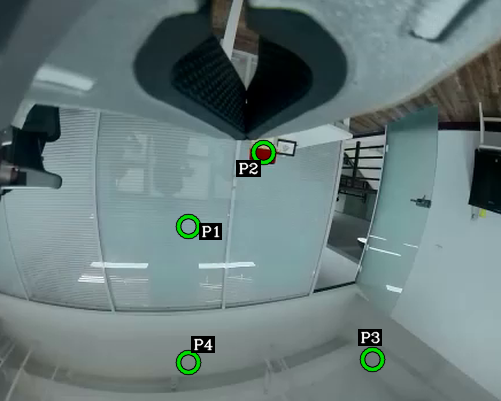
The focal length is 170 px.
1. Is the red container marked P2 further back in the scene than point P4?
No
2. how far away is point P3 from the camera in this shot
1.6 m
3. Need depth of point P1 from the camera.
1.3 m
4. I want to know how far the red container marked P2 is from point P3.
3.1 m
